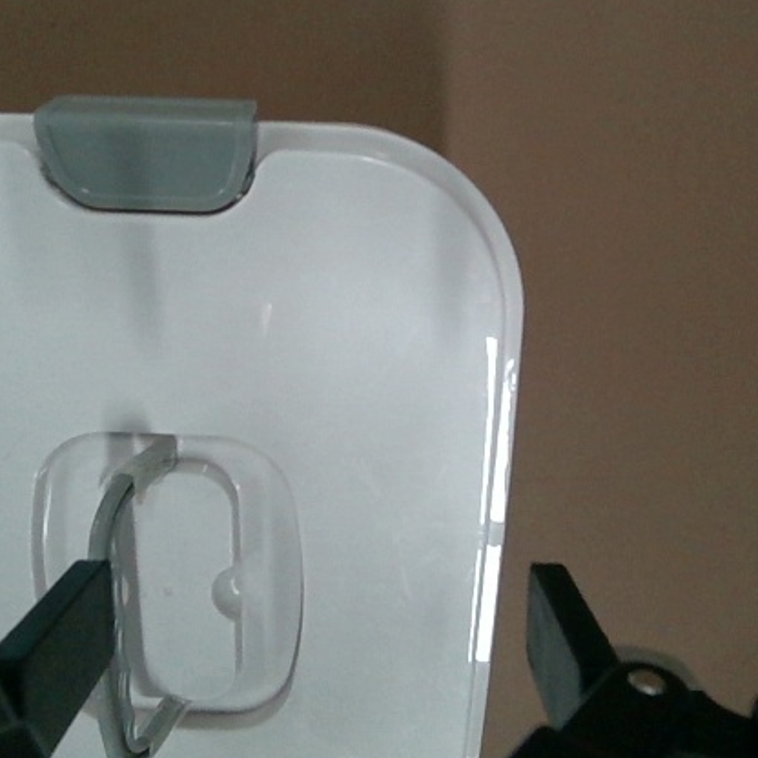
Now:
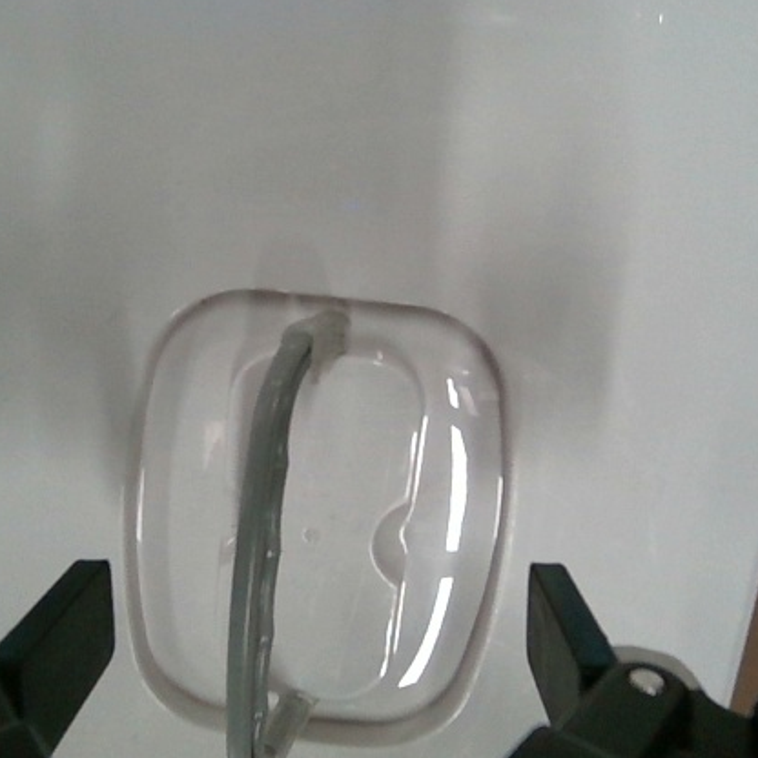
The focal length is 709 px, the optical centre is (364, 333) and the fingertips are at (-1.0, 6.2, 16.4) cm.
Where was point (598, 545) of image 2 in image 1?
[368, 587]
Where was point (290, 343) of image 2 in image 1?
[135, 464]
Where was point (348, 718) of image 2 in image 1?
[215, 710]
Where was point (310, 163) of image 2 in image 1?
[129, 345]
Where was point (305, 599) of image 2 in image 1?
[168, 635]
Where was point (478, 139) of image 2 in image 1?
[243, 324]
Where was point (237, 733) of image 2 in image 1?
[110, 734]
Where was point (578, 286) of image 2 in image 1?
[330, 418]
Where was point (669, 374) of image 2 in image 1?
[402, 473]
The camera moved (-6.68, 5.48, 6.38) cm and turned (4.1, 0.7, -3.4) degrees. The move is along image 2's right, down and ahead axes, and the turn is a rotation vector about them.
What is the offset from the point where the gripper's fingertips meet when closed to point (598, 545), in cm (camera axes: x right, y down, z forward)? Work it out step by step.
Same point in image 1: (368, 587)
Lens distortion: small
Corrected for the turn = (368, 587) rotated by (-4.1, -0.7, 3.4) degrees = (342, 645)
Parallax in x = 342 − 598 = -256 px
Pixels from centre = 342 − 364 = -22 px
Depth = (focal length × move right − pixels from centre × move ahead) ÷ parallax = (709 × (-6.68) − (-22) × 6.38) ÷ (-256) = (-4736.12 − (-140.36)) ÷ (-256) = -4595.76 ÷ (-256) = 18.0 cm
Right of the camera = (x − centre x) × depth ÷ focal length = (598 − 364) × 18.0 ÷ 709 = 5.9 cm
Down from the camera = (y − centre y) × depth ÷ focal length = (545 − 333) × 18.0 ÷ 709 = 5.4 cm
Offset = (right, down, depth) − fingertips = (5.9, 5.4, 18.0) − (-1.0, 6.2, 16.4) = (6.9, -0.8, 1.6) cm
Between the fingers? no
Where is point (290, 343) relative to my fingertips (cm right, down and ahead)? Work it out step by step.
Same point in image 1: (135, 464)
Lens distortion: small
Corrected for the turn = (135, 464) rotated by (-4.1, -0.7, 3.4) degrees = (113, 503)
Parallax in x = 113 − 290 = -177 px
Pixels from centre = 113 − 364 = -251 px
Depth = (focal length × move right − pixels from centre × move ahead) ÷ parallax = (709 × (-6.68) − (-251) × 6.38) ÷ (-177) = (-4736.12 − (-1601.38)) ÷ (-177) = -3134.74 ÷ (-177) = 17.7 cm
Right of the camera = (x − centre x) × depth ÷ focal length = (290 − 364) × 17.7 ÷ 709 = -1.8 cm
Down from the camera = (y − centre y) × depth ÷ focal length = (343 − 333) × 17.7 ÷ 709 = 0.2 cm
Offset = (right, down, depth) − fingertips = (-1.8, 0.2, 17.7) − (-1.0, 6.2, 16.4) = (-0.8, -6.0, 1.3) cm
Between the fingers? no
